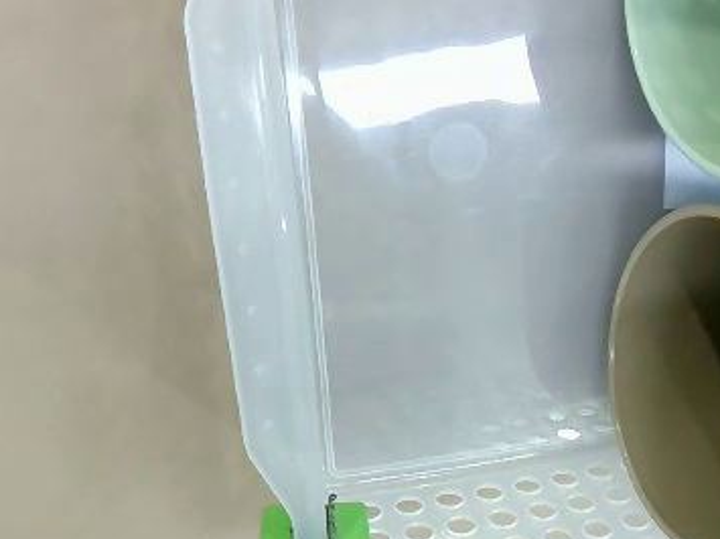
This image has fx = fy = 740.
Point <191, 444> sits 0.194 m from the camera.
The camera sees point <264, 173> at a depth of 0.103 m.
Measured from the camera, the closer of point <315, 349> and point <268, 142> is point <268, 142>.
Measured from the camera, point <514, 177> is 0.188 m away.
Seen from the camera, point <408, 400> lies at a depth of 0.202 m.
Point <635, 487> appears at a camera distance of 0.176 m.
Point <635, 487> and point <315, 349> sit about 0.092 m from each other.
